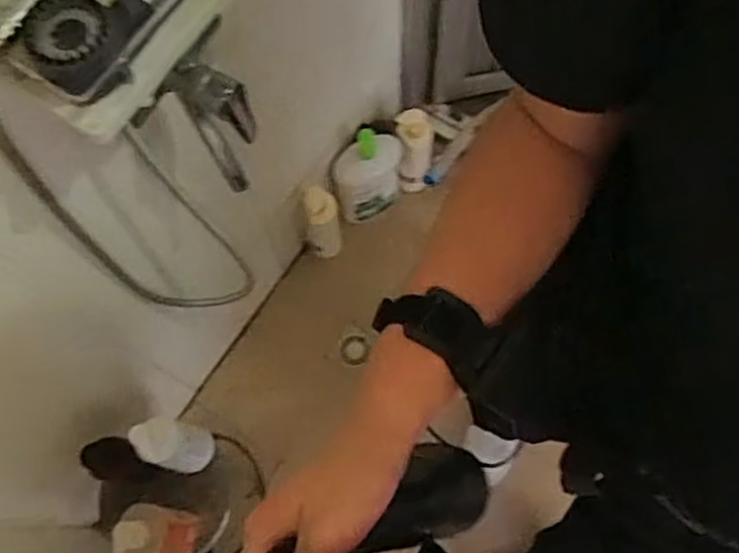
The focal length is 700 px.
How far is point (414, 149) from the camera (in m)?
1.508
